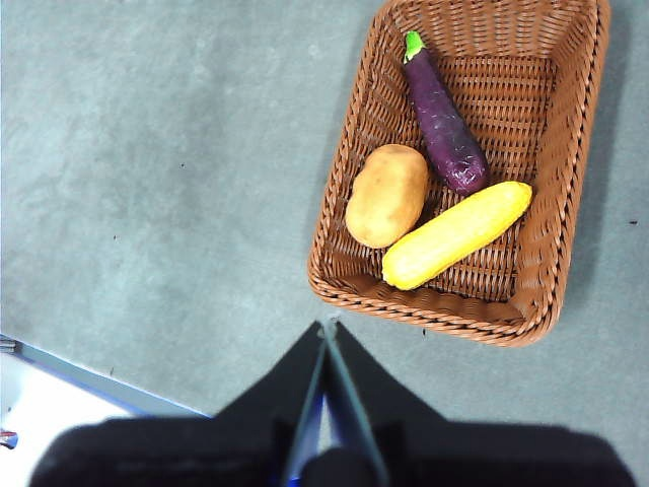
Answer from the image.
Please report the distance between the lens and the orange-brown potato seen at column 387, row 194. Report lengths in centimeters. I'd say 36.3 cm.
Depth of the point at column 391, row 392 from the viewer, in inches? It's about 3.5 in away.
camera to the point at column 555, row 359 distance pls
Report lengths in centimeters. I'd say 35.9 cm.
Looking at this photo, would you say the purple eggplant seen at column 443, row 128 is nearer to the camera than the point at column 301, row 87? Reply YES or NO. YES
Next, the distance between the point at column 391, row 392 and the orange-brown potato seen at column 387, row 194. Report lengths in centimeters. approx 28.4 cm
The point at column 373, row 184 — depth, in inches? Looks like 14.6 in.
